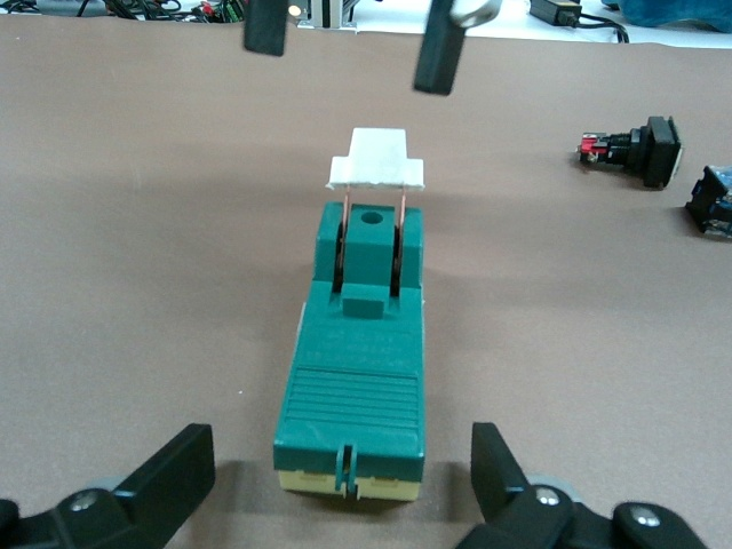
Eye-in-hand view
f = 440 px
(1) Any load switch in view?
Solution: Yes
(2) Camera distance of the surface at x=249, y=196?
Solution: 275 mm
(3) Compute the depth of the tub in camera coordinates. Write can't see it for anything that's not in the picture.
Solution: can't see it
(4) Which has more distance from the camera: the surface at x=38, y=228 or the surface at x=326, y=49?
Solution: The surface at x=326, y=49
